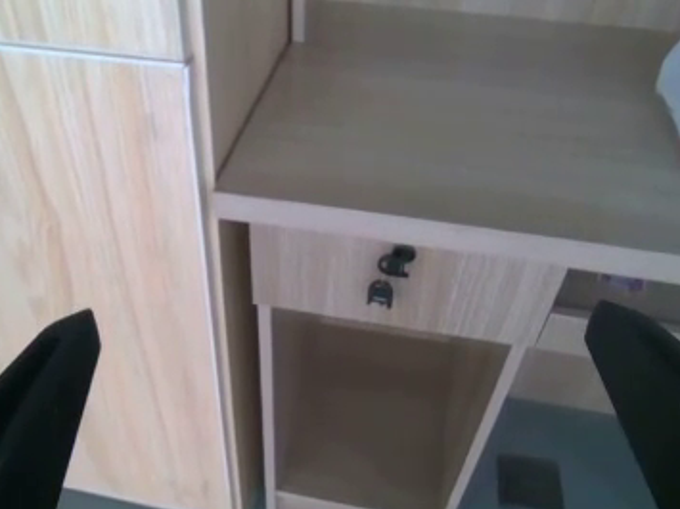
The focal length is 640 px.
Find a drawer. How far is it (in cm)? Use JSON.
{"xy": [470, 295], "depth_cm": 59.9}
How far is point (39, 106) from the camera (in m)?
0.527
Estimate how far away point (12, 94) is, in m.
0.524
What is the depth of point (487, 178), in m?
0.578
